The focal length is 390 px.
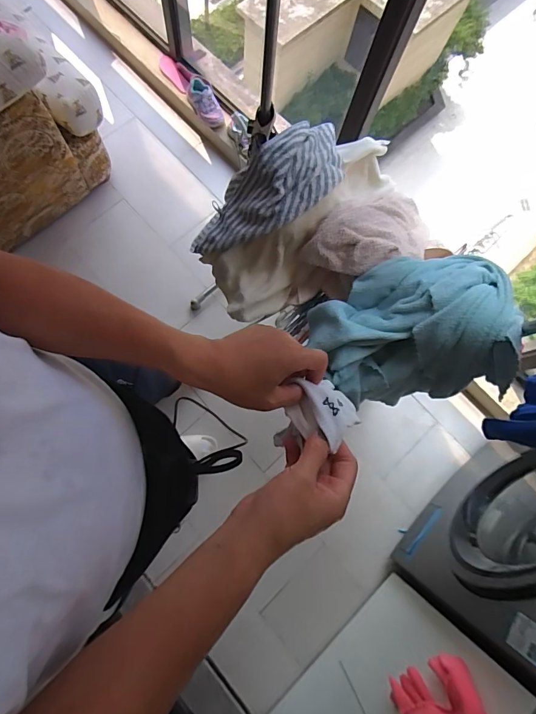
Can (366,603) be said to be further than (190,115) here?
No

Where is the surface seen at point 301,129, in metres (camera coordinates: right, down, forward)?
(0.070, -0.483, 0.788)

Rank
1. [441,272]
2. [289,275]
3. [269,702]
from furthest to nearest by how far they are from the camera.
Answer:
[269,702] > [289,275] > [441,272]

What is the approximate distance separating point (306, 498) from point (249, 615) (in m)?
1.198

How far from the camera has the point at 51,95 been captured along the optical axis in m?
1.134

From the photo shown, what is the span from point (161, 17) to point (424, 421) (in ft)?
6.305

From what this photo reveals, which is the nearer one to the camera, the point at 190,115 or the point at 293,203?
the point at 293,203

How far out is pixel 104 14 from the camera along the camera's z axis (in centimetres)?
156.6

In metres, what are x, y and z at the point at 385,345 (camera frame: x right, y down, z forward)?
(0.235, -0.031, 0.822)

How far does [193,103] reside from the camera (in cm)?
149.6

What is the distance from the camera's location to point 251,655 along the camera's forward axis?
4.417ft

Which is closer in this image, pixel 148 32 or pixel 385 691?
pixel 385 691

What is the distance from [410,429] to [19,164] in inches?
63.14

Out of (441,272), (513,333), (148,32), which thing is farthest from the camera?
(148,32)

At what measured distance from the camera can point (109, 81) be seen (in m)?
1.597

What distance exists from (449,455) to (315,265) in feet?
3.308

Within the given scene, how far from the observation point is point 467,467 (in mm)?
1468

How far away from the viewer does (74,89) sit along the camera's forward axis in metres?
1.172

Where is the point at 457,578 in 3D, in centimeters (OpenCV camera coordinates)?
(45.0, 52.1, 105.2)

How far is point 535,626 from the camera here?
829mm

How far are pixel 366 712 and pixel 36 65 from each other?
1.828 metres

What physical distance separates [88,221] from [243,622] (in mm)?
1528

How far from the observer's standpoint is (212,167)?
5.251ft
